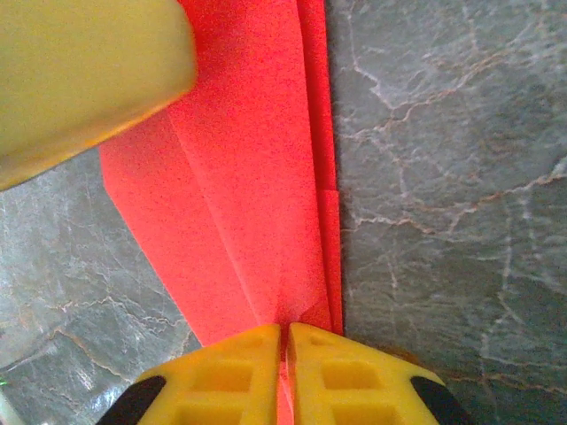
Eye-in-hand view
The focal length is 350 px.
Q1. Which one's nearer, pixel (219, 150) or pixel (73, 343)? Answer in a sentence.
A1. When pixel (219, 150) and pixel (73, 343) are compared by distance to the camera, the closer is pixel (219, 150).

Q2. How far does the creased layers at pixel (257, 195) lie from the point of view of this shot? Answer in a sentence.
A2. The camera is separated from the creased layers at pixel (257, 195) by 8.5 cm.

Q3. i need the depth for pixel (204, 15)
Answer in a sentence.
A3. Pixel (204, 15) has a depth from the camera of 8.2 cm.

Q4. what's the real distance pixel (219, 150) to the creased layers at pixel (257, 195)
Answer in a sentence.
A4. Pixel (219, 150) and the creased layers at pixel (257, 195) sit about 1.5 cm from each other.

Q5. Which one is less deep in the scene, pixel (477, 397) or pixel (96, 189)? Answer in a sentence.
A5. Comparing pixel (477, 397) and pixel (96, 189), the smaller distance from the camera belongs to pixel (477, 397).

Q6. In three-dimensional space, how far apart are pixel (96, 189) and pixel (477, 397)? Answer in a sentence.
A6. Pixel (477, 397) lies at a distance from pixel (96, 189) of about 14.3 cm.

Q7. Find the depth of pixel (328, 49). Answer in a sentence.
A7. The camera sees pixel (328, 49) at a depth of 7.5 cm.

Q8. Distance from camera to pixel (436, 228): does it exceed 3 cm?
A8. yes

